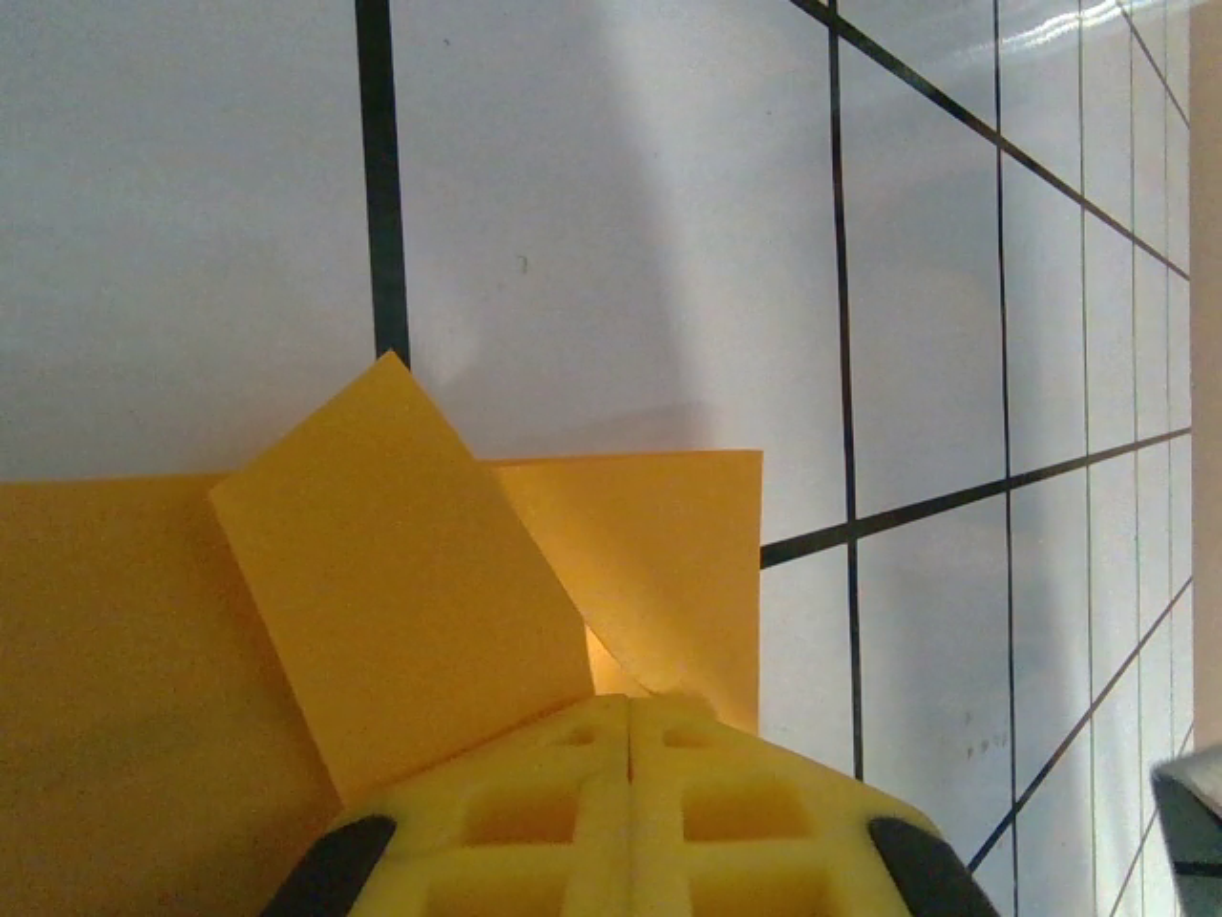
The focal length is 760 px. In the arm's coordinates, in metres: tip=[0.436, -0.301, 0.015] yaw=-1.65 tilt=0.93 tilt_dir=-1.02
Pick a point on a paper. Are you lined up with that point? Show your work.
Paper: at (382, 574)
Where the gripper would land if lowered vertically: (583, 727)
Error right in the picture ≈ -0.034 m
Error up in the picture ≈ 0.023 m
Picture right, in the arm's axes = (cos(yaw), sin(yaw)) = (cos(-1.65), sin(-1.65)) = (-0.079, -0.997)
Picture up, in the arm's axes = (-sin(yaw), cos(yaw)) = (0.997, -0.079)
Move = error right · picture right + error up · picture up = -0.034 · (-0.079, -0.997) + 0.023 · (0.997, -0.079) = (0.026, 0.032) m
Goal = tip + move = (0.436, -0.301) + (0.026, 0.032) = (0.462, -0.269) m
Length of the move = √(0.026² + 0.032²) = 0.041 m
Lined up (within 0.02 m)? 0.041 ≥ 0.02, so no
